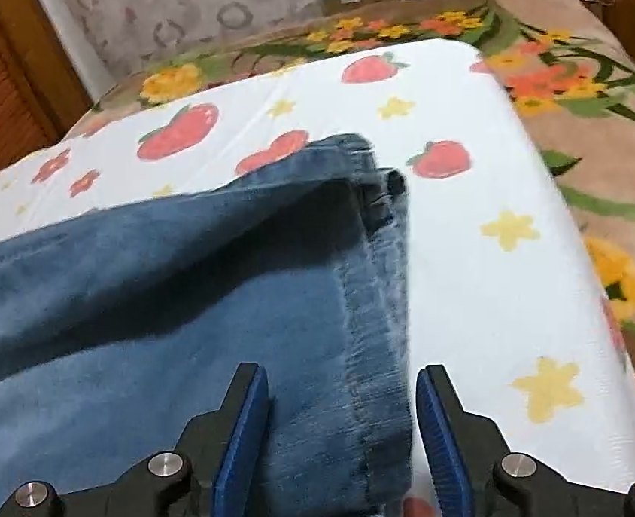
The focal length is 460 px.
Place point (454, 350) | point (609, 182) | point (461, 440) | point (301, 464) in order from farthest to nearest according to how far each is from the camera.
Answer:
point (609, 182) → point (454, 350) → point (301, 464) → point (461, 440)

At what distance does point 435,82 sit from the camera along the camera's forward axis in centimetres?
30.3

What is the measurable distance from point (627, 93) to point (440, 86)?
22.60 inches

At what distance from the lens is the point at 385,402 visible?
13.1cm

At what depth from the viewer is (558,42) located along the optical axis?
0.82m

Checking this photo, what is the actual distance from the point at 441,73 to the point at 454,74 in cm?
1.1

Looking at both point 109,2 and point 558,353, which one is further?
point 109,2

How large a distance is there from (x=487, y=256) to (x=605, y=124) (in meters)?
0.57

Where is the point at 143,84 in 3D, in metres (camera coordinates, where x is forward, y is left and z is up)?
(1.193, 0.482, 0.473)

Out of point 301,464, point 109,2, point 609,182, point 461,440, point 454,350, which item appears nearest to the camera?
point 461,440

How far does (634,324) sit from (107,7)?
225.9 cm

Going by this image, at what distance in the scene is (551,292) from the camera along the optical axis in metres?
0.17

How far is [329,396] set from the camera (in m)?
0.14

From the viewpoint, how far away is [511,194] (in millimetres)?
212

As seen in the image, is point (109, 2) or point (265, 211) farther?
point (109, 2)

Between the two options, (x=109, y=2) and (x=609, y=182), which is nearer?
(x=609, y=182)

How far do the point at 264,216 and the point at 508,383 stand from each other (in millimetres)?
110

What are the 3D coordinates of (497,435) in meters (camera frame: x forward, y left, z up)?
(0.088, -0.036, -0.036)

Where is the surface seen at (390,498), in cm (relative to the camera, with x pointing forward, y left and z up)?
(11.7, -1.9, -6.5)

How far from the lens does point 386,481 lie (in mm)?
119

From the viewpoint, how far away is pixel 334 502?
0.12 m

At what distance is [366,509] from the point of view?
0.381 ft
